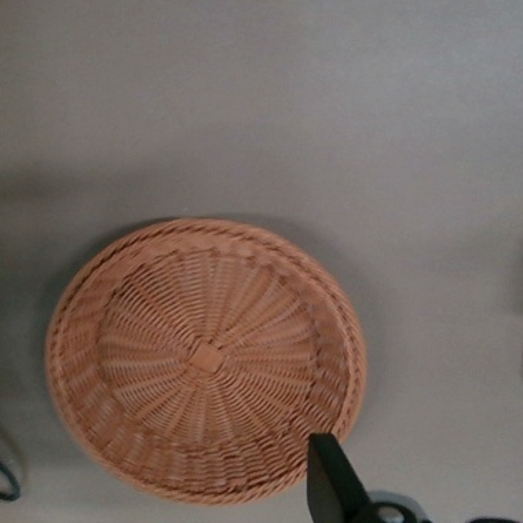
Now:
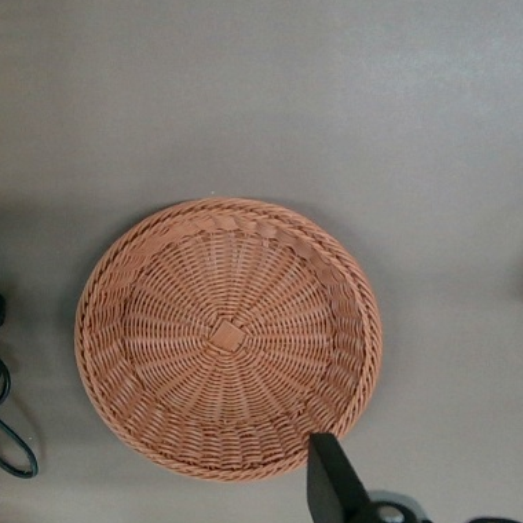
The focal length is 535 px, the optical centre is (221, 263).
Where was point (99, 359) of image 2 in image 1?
[75, 385]
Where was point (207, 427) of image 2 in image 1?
[190, 448]
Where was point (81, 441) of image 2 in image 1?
[63, 463]
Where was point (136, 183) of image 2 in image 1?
[105, 202]
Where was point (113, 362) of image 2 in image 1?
[90, 386]
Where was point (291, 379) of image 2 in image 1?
[274, 399]
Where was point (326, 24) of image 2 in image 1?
[300, 28]
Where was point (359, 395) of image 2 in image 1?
[344, 417]
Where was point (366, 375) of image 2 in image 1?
[351, 397]
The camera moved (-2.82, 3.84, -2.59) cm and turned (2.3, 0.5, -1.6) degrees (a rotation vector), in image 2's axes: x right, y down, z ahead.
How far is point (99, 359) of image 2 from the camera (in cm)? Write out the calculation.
Same point in image 1: (75, 385)
Lens distortion: small
Corrected for the turn = (75, 385) rotated by (-2.3, -0.5, 1.6) degrees = (65, 404)
Parallax in y = 404 − 359 = 45 px
Pixels from centre = 404 − 263 = 141 px
Depth = (focal length × move down − pixels from centre × move ahead) ÷ parallax = (535 × 3.84 − 141 × (-2.59)) ÷ 45 = (2054.4 − (-365.19)) ÷ 45 = 2419.59 ÷ 45 = 53.8 cm
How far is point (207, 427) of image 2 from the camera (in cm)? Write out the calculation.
Same point in image 1: (190, 448)
Lens distortion: small
Corrected for the turn = (190, 448) rotated by (-2.3, -0.5, 1.6) degrees = (179, 471)
Parallax in y = 471 − 427 = 44 px
Pixels from centre = 471 − 263 = 208 px
Depth = (focal length × move down − pixels from centre × move ahead) ÷ parallax = (535 × 3.84 − 208 × (-2.59)) ÷ 44 = (2054.4 − (-538.72)) ÷ 44 = 2593.12 ÷ 44 = 58.9 cm
